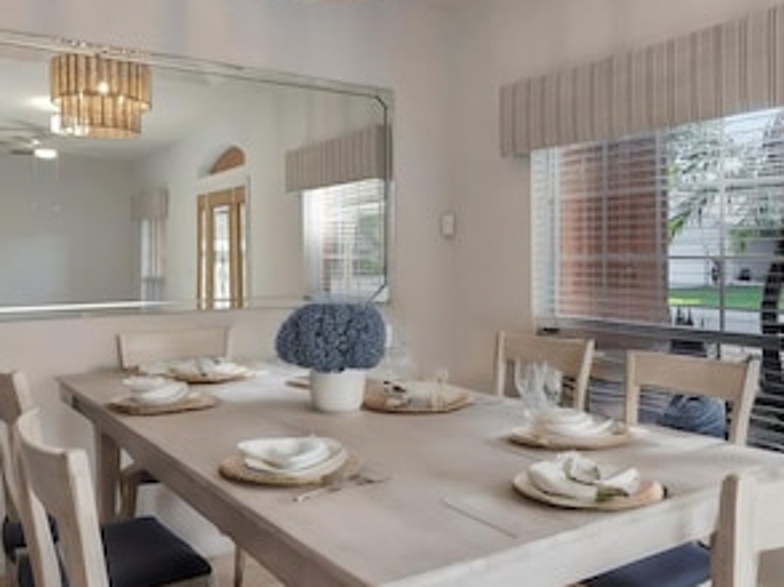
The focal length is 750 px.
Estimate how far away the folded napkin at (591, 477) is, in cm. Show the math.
Edges: (529, 467), (638, 489)
Physical span ≈ 20.7 cm
Apparent span = sqrt((638 - 529)^2 + (489 - 467)^2) = 111 px
Depth = focal length * physical span / apparent span = 750 * 20.7 / 111 = 139.9 cm
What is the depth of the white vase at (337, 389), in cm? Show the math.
Edges: (309, 391), (365, 391)
Physical span ≈ 15.7 cm
Apparent span = 365 - 309 = 56 px
Depth = focal length * physical span / apparent span = 750 * 15.7 / 56 = 210.3 cm
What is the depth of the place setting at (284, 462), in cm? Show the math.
Edges: (219, 465), (351, 459)
Physical span ≈ 26.4 cm
Apparent span = sqrt((351 - 219)^2 + (465 - 459)^2) = 132 px
Depth = focal length * physical span / apparent span = 750 * 26.4 / 132 = 150.0 cm
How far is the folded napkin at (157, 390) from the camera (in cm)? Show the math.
Edges: (125, 389), (190, 390)
Physical span ≈ 19.1 cm
Apparent span = sqrt((190 - 125)^2 + (390 - 389)^2) = 65 px
Depth = focal length * physical span / apparent span = 750 * 19.1 / 65 = 220.4 cm
